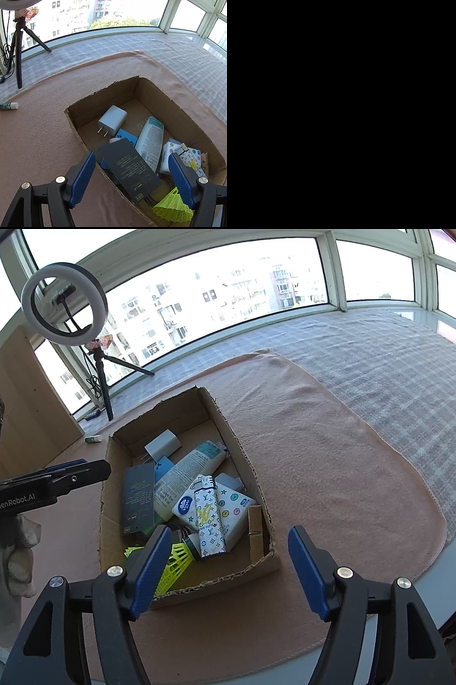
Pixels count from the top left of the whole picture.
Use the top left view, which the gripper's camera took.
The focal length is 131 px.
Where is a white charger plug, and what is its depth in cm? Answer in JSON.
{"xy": [112, 120], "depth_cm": 22.5}
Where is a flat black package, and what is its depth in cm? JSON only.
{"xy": [129, 169], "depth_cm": 17.9}
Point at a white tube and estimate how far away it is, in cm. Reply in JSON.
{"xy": [151, 141], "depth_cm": 21.8}
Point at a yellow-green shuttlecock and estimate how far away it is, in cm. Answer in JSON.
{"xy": [174, 207], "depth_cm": 13.6}
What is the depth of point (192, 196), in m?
0.061
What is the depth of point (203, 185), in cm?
6.5
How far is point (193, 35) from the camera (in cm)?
98.1
